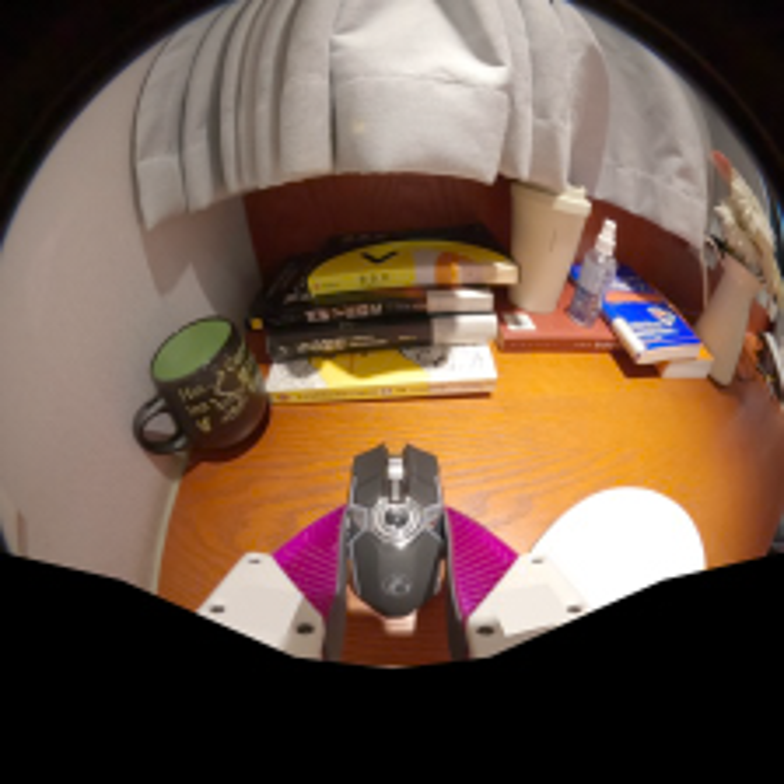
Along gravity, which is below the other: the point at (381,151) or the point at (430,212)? the point at (430,212)
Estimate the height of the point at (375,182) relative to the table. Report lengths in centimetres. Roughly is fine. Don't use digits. sixteen centimetres
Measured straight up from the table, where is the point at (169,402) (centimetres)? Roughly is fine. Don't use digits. eight centimetres
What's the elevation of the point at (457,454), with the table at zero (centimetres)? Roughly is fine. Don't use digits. zero centimetres
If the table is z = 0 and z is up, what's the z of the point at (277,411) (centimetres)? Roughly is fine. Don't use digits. zero centimetres
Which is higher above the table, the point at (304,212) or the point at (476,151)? the point at (476,151)
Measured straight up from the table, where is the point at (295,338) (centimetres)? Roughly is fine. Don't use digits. five centimetres
